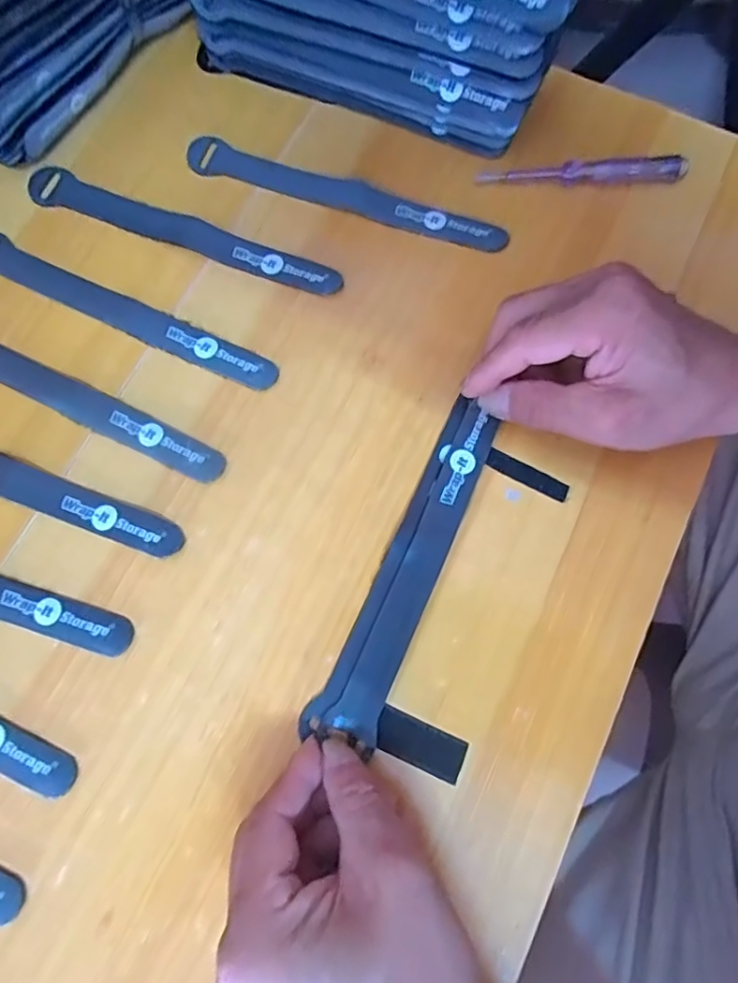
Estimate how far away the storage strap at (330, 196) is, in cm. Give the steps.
Edges: (186, 149), (509, 238)
Actual span across the view ≈ 19.9 cm
Apparent span = √((509 − 186)² + (238 − 149)²) = 335 px
Focal length ≈ 560 px
Distance = focal length × actual span ÷ apparent span = 560 × 19.9 ÷ 335 = 33.3 cm
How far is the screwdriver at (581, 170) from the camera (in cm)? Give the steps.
Edges: (477, 175), (687, 170)
Actual span across the view ≈ 12.4 cm
Apparent span = √((687 − 477)² + (175 − 170)²) = 210 px
Distance = focal length × actual span ÷ apparent span = 560 × 12.4 ÷ 210 = 33.1 cm
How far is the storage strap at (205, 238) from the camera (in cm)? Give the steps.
Edges: (29, 180), (343, 283)
Actual span across the view ≈ 19.3 cm
Apparent span = √((343 − 29)² + (283 − 180)²) = 330 px
Distance = focal length × actual span ÷ apparent span = 560 × 19.3 ÷ 330 = 32.8 cm
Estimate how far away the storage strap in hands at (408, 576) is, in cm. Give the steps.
Edges: (494, 419), (337, 733)
Actual span across the view ≈ 17.5 cm
Apparent span = √((494 − 337)² + (733 − 419)²) = 351 px
Distance = focal length × actual span ÷ apparent span = 560 × 17.5 ÷ 351 = 27.9 cm
